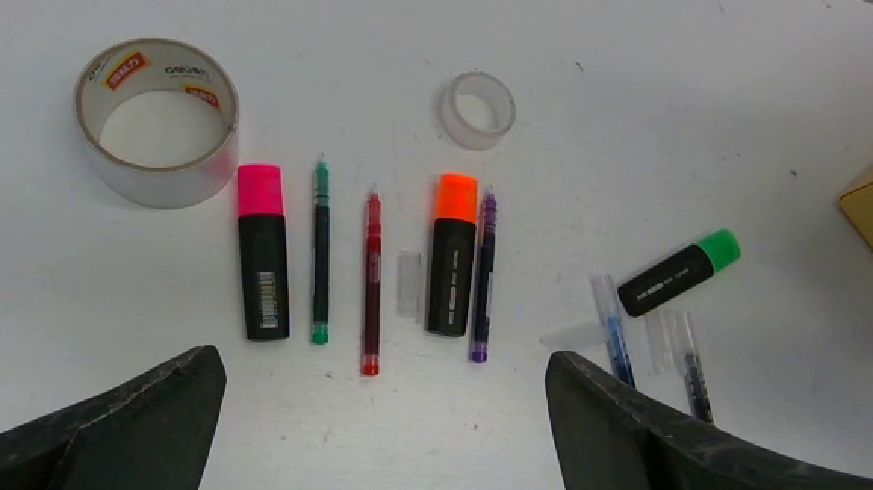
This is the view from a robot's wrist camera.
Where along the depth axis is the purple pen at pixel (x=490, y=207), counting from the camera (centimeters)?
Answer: It's 39.6 cm away.
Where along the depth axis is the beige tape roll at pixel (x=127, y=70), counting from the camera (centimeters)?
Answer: It's 33.7 cm away.
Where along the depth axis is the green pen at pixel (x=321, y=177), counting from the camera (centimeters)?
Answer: It's 37.2 cm away.
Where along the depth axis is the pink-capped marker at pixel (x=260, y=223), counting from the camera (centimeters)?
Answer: It's 34.3 cm away.
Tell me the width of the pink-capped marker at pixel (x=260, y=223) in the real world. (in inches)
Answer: Looks like 1.0 in.
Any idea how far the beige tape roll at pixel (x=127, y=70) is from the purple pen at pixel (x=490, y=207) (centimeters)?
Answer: Straight line: 23.5 cm.
